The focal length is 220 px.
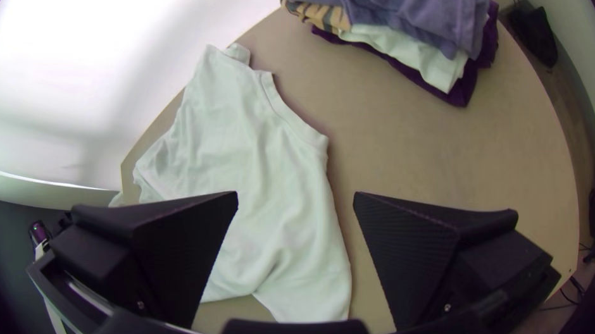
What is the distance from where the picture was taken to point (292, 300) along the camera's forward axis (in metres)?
0.314

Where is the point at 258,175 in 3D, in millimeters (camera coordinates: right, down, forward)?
(-64, 15, 357)

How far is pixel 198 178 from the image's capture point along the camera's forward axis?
1.378 feet

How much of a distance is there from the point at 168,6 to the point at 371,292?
0.655 metres

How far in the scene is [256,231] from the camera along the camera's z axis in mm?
355

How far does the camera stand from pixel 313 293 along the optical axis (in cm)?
30.0

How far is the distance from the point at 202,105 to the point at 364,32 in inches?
14.61

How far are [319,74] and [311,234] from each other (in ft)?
0.805

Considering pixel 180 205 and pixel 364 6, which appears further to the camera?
pixel 364 6

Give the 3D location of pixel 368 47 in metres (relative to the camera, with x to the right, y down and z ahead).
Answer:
(0.108, -0.175, 0.276)

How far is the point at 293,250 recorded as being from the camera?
0.305m

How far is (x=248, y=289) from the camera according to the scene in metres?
0.329

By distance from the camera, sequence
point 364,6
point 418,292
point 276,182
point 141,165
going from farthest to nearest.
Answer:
point 141,165 → point 276,182 → point 364,6 → point 418,292

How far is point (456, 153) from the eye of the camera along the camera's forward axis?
0.229m

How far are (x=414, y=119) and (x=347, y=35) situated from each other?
0.148m

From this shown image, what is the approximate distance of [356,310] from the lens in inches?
10.89

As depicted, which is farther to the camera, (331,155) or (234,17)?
(234,17)

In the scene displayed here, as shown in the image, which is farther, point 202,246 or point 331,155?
point 331,155

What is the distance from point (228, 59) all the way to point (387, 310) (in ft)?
1.793

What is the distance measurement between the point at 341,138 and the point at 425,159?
0.122 meters

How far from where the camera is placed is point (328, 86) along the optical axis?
1.029ft

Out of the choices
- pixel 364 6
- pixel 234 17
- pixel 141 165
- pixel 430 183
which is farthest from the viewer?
pixel 141 165

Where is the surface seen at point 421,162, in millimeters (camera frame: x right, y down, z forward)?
(162, -1, 252)
